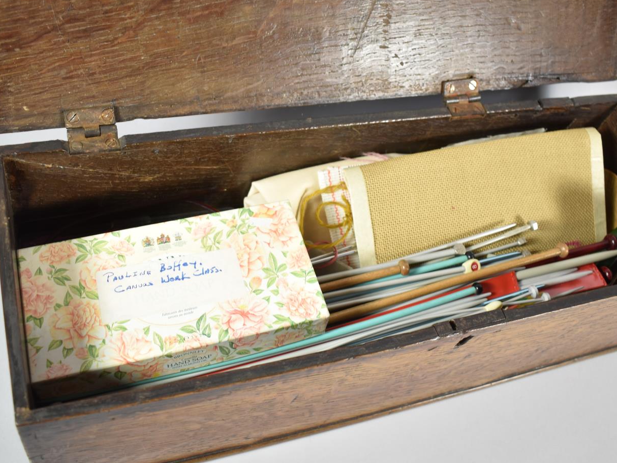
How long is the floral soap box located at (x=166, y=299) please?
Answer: 0.22 metres.
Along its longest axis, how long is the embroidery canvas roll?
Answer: Around 0.22 metres long.
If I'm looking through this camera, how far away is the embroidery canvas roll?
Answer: I'd say 0.96 metres.
